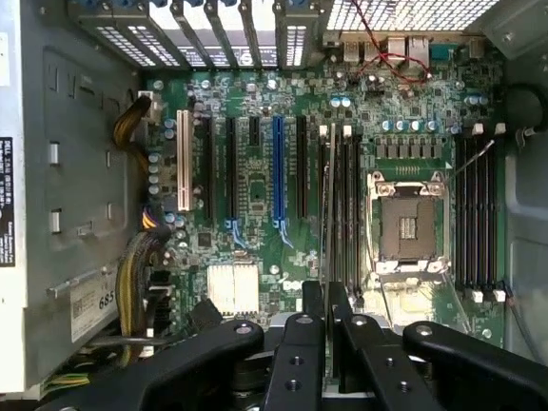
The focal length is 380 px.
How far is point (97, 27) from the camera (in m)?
0.235
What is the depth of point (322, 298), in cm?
13.6
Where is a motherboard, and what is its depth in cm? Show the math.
Position in the image: (289, 178)
Edge pixels: (147, 199), (502, 193)
Size in pixels = sqrt((502 - 147)^2 + (199 - 193)^2) = 355 px
Actual size: about 32.2 cm
Distance = focal length * actual size / size in pixels = 380 * 32.2 / 355 = 34.5 cm
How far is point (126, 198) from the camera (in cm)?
30.3
